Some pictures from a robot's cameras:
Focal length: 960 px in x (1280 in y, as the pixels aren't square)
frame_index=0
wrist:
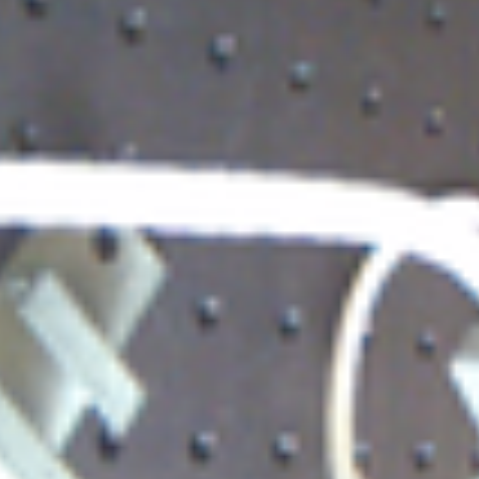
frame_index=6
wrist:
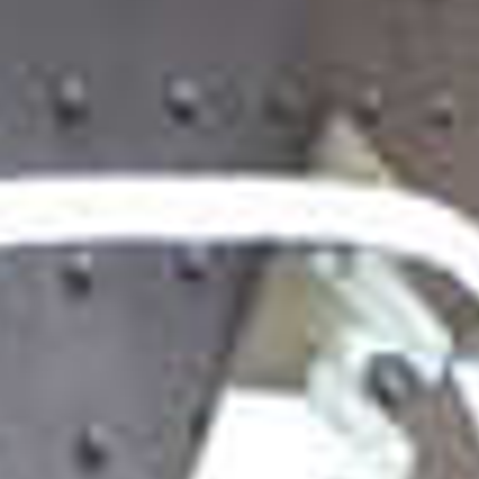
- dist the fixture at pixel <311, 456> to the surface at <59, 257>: 6.0 centimeters
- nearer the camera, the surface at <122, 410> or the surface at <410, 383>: The surface at <122, 410>
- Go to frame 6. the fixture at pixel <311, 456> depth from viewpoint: 19.6 centimeters
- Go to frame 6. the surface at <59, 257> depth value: 18.1 centimeters
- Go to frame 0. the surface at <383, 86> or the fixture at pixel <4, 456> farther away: The surface at <383, 86>
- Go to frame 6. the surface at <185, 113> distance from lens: 20.0 centimeters
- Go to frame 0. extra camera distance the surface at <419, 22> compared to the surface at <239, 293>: 4.2 centimeters
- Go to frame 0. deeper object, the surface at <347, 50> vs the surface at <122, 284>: The surface at <347, 50>
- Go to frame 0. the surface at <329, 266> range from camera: 26.0 centimeters
